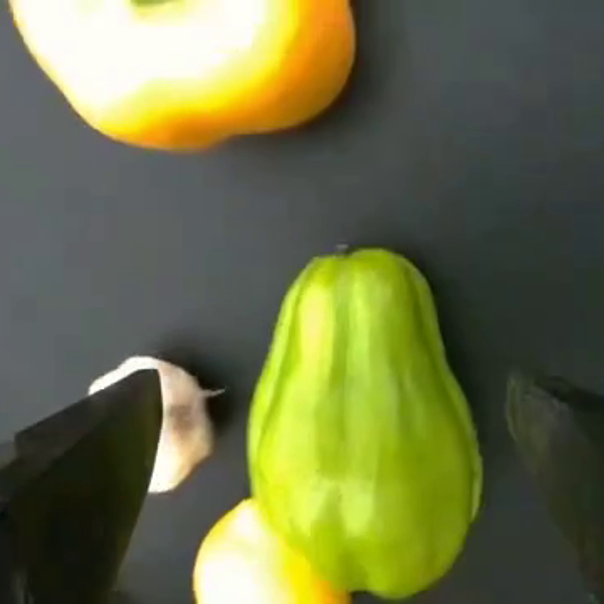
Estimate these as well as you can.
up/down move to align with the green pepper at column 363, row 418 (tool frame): down 0.022m
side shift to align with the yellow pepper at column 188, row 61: left 0.030m
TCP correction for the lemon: left 0.023m, down 0.088m
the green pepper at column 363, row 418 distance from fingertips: 0.039m
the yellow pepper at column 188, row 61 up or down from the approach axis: up
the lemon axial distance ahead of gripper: 0.046m
